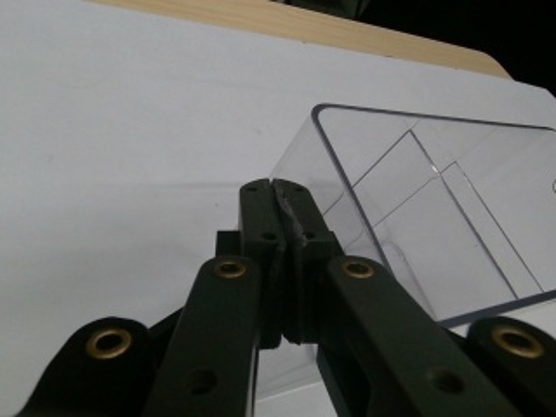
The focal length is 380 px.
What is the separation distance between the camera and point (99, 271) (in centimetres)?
15.2

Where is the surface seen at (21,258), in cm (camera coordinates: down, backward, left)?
(2.0, -14.1, 10.2)

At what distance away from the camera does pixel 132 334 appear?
0.191 feet

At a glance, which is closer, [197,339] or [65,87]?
[197,339]

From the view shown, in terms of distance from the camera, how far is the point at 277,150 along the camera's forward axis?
0.788 feet

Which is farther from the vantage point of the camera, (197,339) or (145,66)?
(145,66)

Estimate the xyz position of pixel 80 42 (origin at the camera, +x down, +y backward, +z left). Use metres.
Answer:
(-0.101, -0.218, 0.120)

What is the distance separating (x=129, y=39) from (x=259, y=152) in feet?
0.377

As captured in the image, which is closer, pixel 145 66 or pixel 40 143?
pixel 40 143

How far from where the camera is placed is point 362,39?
43.2 centimetres

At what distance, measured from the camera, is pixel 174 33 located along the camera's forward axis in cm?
26.1

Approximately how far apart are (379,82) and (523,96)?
0.815ft

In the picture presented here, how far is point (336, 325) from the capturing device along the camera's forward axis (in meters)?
0.073

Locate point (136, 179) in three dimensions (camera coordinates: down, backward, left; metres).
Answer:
(-0.014, -0.184, 0.071)

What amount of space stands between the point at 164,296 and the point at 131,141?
87 mm

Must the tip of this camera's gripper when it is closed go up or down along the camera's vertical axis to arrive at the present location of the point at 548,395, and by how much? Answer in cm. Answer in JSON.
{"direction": "down", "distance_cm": 1.7}

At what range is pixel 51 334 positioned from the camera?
5.18 inches

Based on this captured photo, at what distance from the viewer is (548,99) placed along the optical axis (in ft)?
1.696

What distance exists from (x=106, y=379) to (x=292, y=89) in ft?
0.857

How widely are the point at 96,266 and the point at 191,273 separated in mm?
41

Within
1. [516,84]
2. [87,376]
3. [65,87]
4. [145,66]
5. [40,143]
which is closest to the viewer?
[87,376]

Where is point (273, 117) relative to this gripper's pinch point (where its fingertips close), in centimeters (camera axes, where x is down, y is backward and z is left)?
(-6.9, -14.3, 0.3)

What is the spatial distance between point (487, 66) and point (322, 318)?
1.943ft

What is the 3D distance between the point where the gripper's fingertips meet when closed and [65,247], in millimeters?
97

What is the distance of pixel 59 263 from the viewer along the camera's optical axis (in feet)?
0.479

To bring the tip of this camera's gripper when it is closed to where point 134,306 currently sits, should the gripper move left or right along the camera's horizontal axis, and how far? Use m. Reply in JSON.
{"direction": "left", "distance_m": 0.058}

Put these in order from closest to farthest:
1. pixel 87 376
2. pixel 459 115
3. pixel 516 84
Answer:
pixel 87 376 → pixel 459 115 → pixel 516 84
